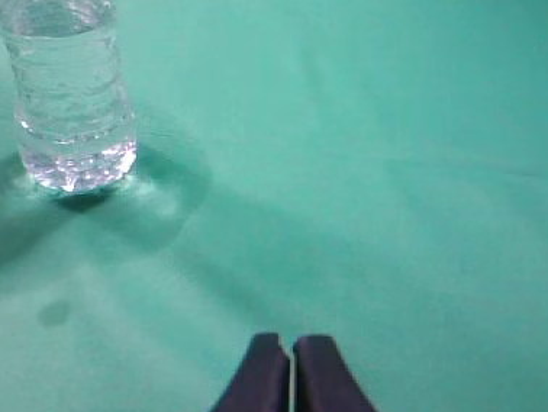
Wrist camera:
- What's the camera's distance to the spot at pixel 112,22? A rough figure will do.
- 301 millimetres
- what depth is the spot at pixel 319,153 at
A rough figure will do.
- 384 millimetres
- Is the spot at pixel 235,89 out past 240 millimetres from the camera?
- yep
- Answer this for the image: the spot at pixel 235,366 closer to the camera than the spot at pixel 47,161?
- yep
